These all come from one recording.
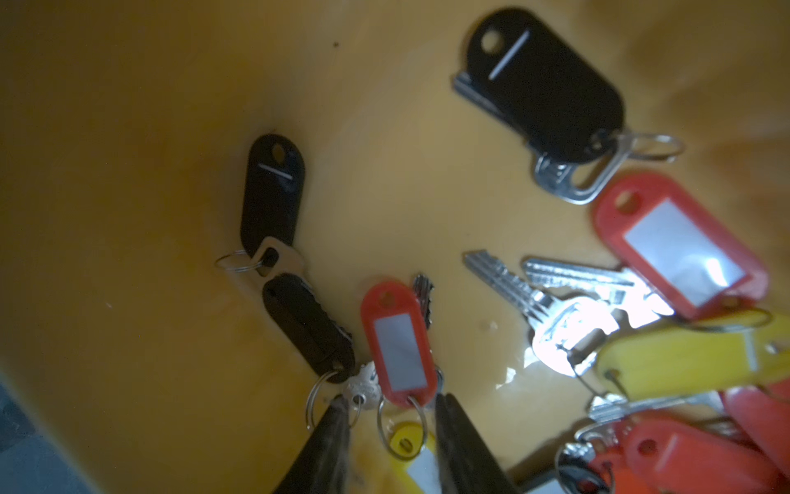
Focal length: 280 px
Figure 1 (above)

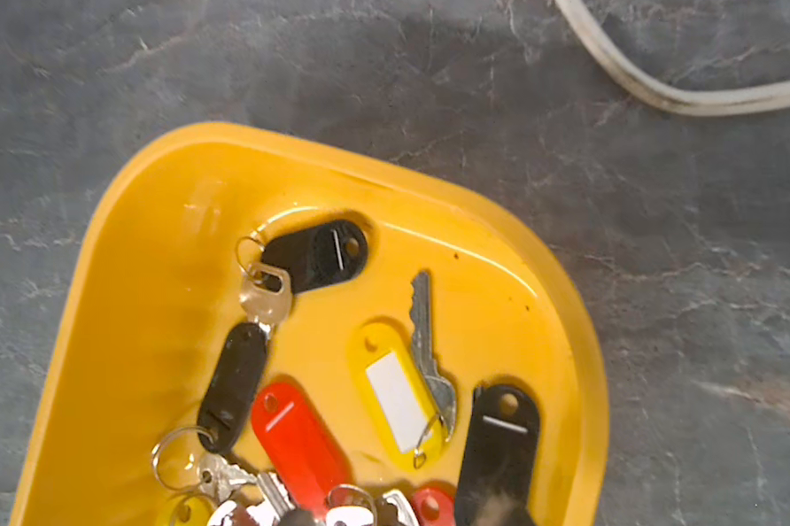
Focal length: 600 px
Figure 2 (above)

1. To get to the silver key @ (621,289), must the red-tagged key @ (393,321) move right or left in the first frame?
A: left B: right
B
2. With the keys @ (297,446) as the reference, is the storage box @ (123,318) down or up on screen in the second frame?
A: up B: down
A
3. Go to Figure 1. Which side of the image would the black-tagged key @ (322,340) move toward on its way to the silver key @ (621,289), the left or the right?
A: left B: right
B
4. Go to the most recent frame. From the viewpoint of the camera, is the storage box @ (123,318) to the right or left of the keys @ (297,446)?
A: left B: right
A
